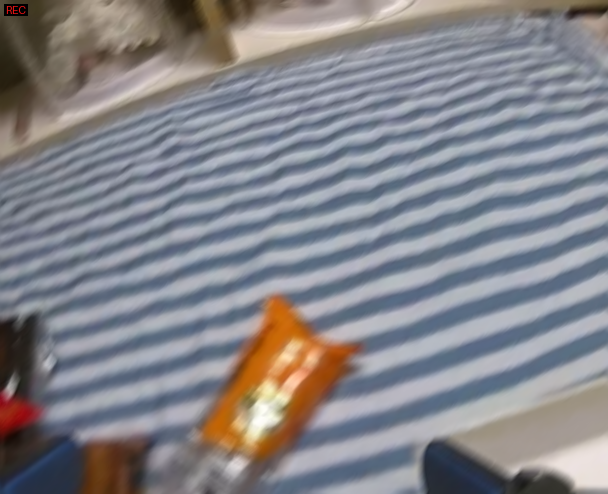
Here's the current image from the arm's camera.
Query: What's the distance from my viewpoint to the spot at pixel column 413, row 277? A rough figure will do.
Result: 12 in.
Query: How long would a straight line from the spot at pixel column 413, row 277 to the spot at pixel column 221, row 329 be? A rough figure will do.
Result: 4 in.
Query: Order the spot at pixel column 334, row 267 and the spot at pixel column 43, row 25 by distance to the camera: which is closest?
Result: The spot at pixel column 334, row 267.
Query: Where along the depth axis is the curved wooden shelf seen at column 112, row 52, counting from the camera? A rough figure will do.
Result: 19 in.
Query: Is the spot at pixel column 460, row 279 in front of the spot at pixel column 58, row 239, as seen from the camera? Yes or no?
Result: Yes.
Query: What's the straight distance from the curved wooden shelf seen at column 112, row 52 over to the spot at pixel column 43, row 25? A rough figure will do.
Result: 3 in.
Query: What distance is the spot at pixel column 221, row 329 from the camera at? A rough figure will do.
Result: 11 in.
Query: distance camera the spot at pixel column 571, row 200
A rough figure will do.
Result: 12 in.
